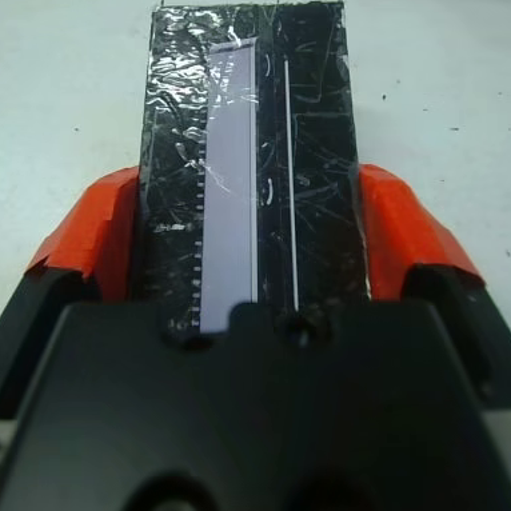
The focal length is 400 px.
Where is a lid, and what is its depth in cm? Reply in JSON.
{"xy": [246, 147], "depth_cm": 11.6}
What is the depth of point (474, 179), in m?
0.167
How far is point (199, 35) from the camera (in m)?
0.131
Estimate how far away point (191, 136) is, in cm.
11.8
